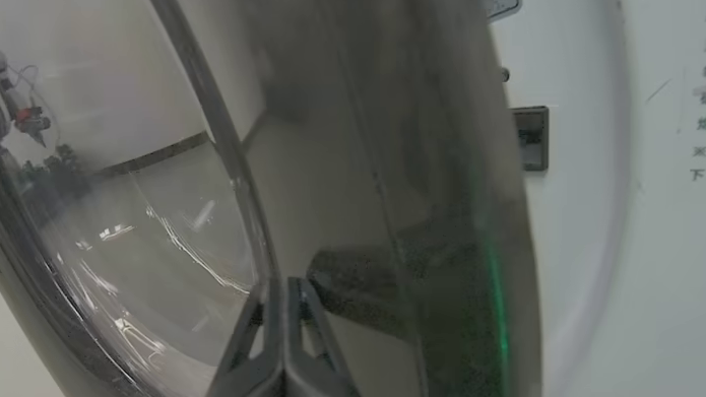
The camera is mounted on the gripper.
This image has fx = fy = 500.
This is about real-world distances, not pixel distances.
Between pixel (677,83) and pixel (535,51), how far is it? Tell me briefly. That's roughly 4 centimeters.
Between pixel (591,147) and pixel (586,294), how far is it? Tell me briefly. That's roughly 5 centimeters.
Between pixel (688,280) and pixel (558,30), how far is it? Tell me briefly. That's roughly 8 centimeters.
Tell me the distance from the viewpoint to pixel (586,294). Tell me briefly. It's roughly 19 centimeters from the lens.
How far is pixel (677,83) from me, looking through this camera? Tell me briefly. Roughly 14 centimeters from the viewpoint.
